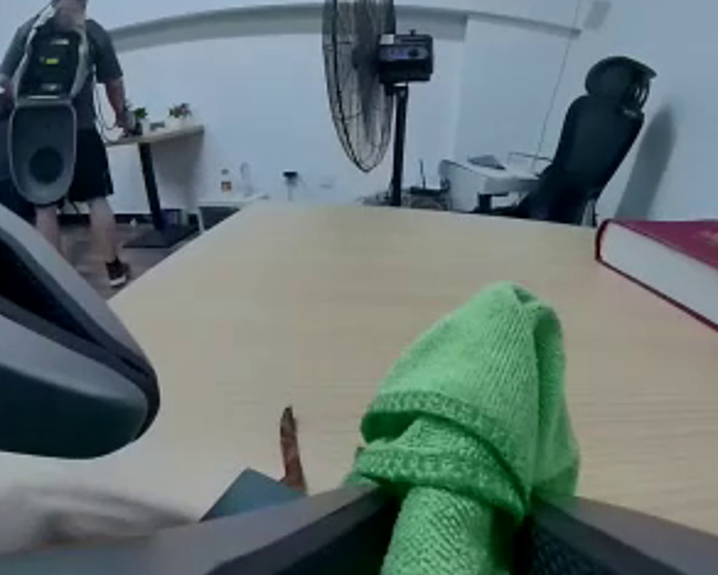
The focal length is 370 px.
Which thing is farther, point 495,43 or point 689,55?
point 495,43

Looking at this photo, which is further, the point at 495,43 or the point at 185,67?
the point at 185,67

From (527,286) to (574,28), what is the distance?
220.7 cm

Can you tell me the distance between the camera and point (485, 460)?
7.1 centimetres

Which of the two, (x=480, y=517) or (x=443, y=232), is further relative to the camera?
(x=443, y=232)

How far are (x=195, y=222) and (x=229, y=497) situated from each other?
2984 mm

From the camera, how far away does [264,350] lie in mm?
225

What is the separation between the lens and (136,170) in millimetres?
2688

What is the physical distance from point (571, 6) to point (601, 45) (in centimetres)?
31.6

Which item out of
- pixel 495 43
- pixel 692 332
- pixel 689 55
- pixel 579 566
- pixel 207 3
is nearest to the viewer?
pixel 579 566

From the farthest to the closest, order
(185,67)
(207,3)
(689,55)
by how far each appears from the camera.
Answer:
(185,67)
(207,3)
(689,55)

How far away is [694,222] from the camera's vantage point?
35.8 cm

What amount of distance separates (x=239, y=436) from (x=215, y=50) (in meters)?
2.818

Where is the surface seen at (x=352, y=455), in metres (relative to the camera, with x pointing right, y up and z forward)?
(-0.005, -0.071, 0.152)

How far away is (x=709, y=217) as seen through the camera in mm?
777

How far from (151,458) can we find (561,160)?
1295 mm

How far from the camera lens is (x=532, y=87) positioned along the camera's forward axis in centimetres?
184.5

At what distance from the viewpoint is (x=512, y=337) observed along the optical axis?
0.298 feet

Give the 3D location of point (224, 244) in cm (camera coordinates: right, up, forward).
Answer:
(-13.8, 4.4, 38.8)

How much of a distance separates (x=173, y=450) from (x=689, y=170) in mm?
1401

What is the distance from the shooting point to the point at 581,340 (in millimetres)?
218

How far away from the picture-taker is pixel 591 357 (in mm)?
201

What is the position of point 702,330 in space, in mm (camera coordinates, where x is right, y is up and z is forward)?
(272, -32, 218)
